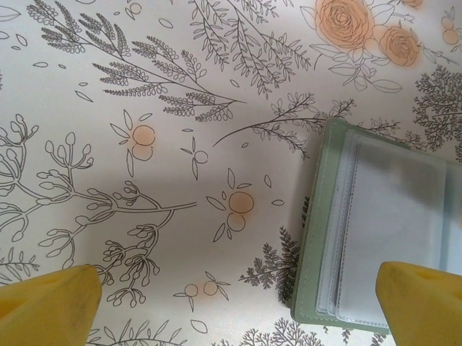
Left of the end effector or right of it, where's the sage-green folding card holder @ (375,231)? right
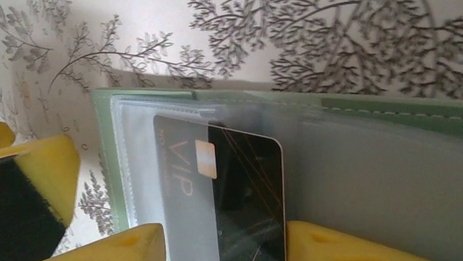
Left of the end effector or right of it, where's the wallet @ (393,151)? right
